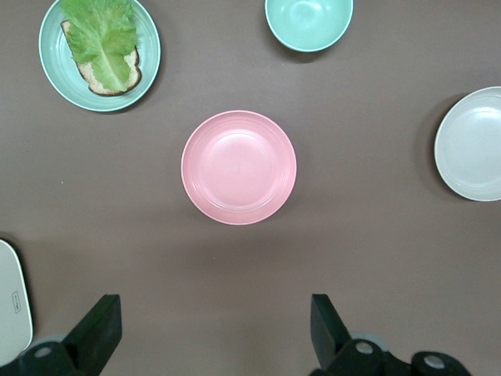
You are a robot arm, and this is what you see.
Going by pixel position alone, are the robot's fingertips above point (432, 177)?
No.
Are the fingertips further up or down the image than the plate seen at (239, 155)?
Down.
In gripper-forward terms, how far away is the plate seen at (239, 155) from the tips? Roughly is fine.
About 0.41 metres.
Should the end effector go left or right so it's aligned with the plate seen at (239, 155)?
Right.
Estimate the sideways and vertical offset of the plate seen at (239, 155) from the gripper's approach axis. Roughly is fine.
0.01 metres to the right / 0.07 metres up.
